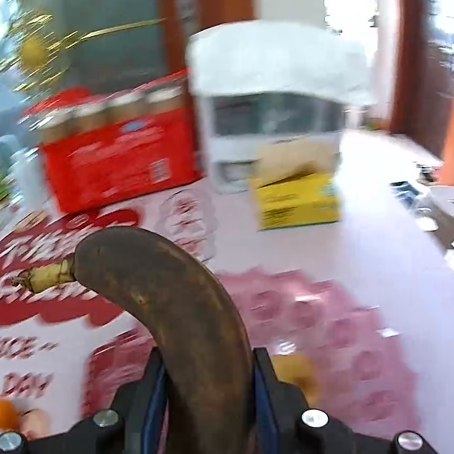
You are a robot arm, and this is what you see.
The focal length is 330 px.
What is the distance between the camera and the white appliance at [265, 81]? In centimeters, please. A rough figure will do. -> approx. 42 cm
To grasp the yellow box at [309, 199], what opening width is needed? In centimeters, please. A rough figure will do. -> approx. 8 cm
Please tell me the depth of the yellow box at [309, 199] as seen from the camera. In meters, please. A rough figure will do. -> approx. 0.47 m
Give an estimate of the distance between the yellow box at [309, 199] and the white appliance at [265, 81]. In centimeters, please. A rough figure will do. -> approx. 19 cm
